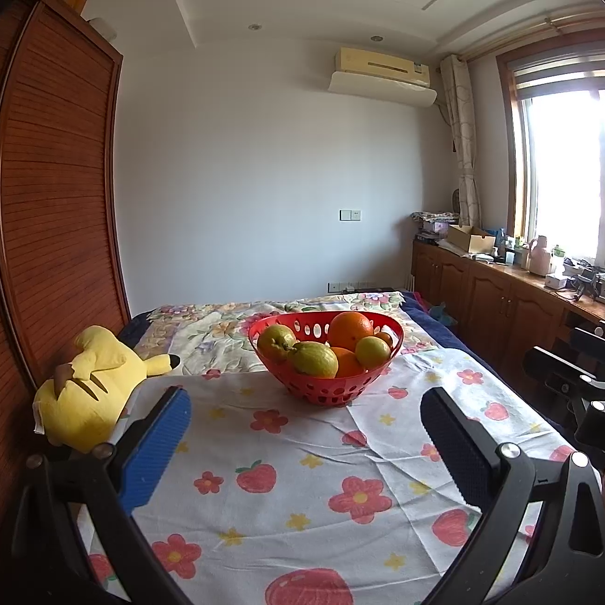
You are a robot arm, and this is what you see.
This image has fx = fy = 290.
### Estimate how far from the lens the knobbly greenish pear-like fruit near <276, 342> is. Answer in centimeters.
The camera is 40 cm from the knobbly greenish pear-like fruit near <276, 342>.

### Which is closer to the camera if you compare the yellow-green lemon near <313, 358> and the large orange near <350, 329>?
the yellow-green lemon

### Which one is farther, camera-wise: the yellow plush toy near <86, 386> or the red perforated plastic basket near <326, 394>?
The yellow plush toy lies farther out.

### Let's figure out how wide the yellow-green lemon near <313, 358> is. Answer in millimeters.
That'd be about 44 mm.

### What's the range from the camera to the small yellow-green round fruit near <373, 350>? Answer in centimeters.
That's 40 cm.

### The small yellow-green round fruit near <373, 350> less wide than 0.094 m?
Yep

